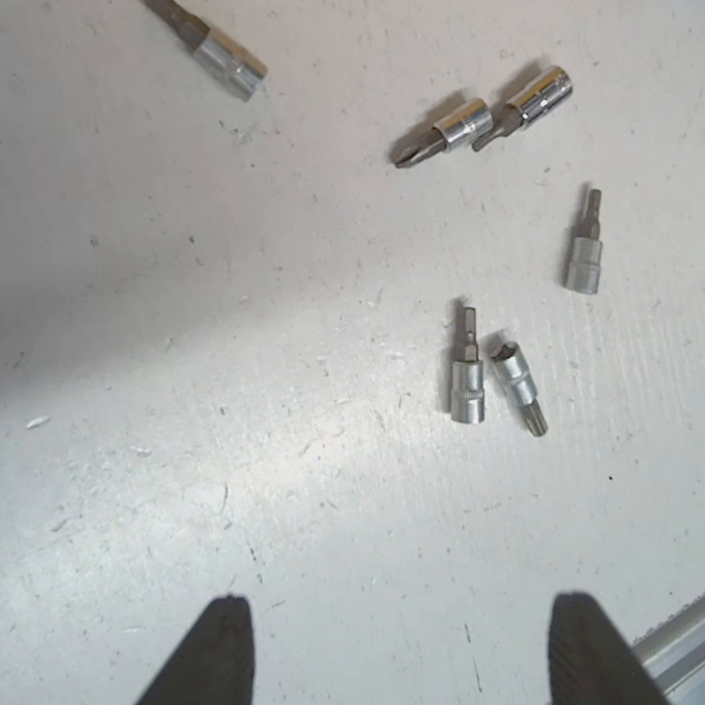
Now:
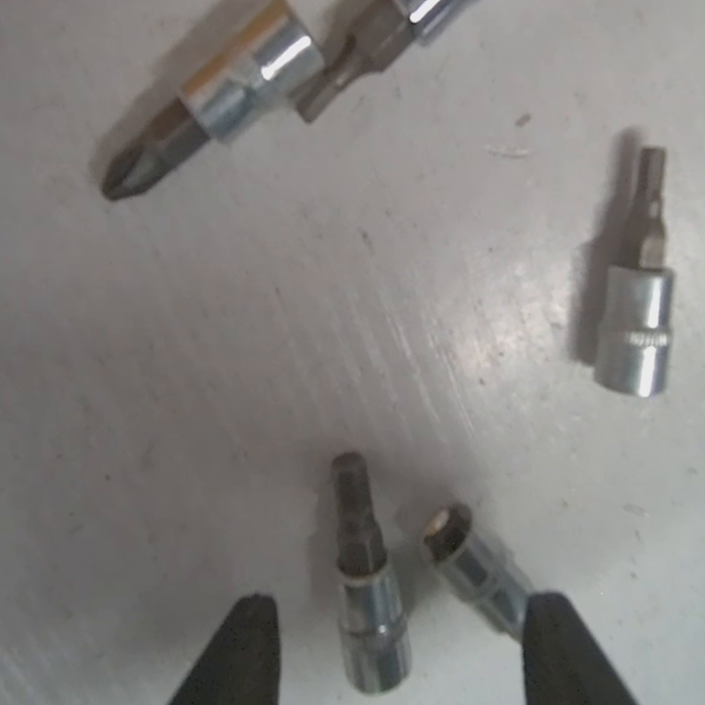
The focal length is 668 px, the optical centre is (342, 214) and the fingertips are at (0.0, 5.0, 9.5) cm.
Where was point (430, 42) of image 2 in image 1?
[525, 129]
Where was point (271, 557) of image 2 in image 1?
[422, 359]
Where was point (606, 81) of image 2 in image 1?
[578, 160]
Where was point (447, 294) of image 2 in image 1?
[510, 241]
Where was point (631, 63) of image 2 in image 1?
[587, 155]
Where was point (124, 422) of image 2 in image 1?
[372, 275]
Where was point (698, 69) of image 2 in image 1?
[611, 163]
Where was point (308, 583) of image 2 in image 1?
[436, 375]
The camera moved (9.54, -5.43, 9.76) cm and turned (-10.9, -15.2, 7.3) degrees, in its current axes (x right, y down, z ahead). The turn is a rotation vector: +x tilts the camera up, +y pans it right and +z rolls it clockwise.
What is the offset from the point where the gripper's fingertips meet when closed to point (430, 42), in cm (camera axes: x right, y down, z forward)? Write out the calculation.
Match in image 1: (525, 129)
Lens distortion: small
With the camera's turn undone = (525, 129) rotated by (10.9, 15.2, -7.3) degrees = (727, -64)
Parallax in x = 727 − 430 = 297 px
Pixels from centre = 727 − 342 = 385 px
Depth = (focal length × move right − pixels from centre × move ahead) / parallax = (668 × 9.54 − 385 × 9.76) / 297 = (6372.72 − 3757.6) / 297 = 2615.12 / 297 = 8.8 cm
Right of the camera ≈ 1.2 cm
Down from the camera ≈ -2.1 cm
From the fingertips = (right, down, depth) − fingertips = (1.2, -2.1, 8.8) − (0.0, 5.0, 9.5) = (1.2, -7.1, -0.7) cm
Between the fingers? no
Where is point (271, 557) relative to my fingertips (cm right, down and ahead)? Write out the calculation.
Match in image 1: (422, 359)
Lens distortion: small
With the camera's turn undone = (422, 359) rotated by (10.9, 15.2, -7.3) degrees = (619, 211)
Parallax in x = 619 − 271 = 348 px
Pixels from centre = 619 − 342 = 277 px
Depth = (focal length × move right − pixels from centre × move ahead) / parallax = (668 × 9.54 − 277 × 9.76) / 348 = (6372.72 − 2703.52) / 348 = 3669.2 / 348 = 10.5 cm
Right of the camera ≈ -1.1 cm
Down from the camera ≈ 5.1 cm
From the fingertips = (right, down, depth) − fingertips = (-1.1, 5.1, 10.5) − (0.0, 5.0, 9.5) = (-1.1, 0.1, 1.0) cm
Between the fingers? maybe
